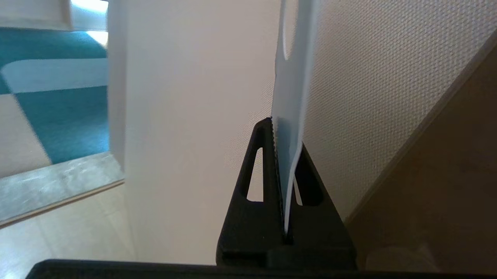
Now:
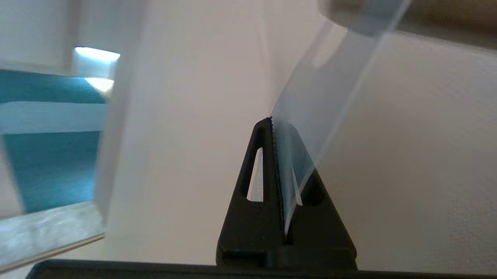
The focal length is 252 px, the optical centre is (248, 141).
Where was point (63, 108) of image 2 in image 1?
[68, 64]
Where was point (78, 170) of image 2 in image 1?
[92, 124]
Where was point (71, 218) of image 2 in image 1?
[93, 167]
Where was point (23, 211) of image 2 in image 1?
[50, 162]
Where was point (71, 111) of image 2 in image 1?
[76, 67]
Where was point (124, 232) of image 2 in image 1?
[138, 174]
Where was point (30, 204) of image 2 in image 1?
[55, 156]
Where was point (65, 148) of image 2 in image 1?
[76, 104]
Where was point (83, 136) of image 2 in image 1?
[92, 92]
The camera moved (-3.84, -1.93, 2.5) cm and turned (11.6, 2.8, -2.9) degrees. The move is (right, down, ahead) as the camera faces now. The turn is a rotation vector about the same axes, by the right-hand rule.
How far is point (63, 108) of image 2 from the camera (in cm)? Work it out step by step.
Match in image 1: (68, 64)
Lens distortion: small
Corrected for the turn = (68, 64) rotated by (-11.6, -2.8, 2.9) degrees = (60, 106)
Shift in x = 60 - 63 = -3 px, too small to triangulate
Depth ≈ 189.4 cm
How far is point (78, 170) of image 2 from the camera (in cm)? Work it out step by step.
Match in image 1: (92, 124)
Lens distortion: small
Corrected for the turn = (92, 124) rotated by (-11.6, -2.8, 2.9) degrees = (74, 167)
Shift in x = 74 - 78 = -4 px, too small to triangulate
Depth ≈ 138.5 cm
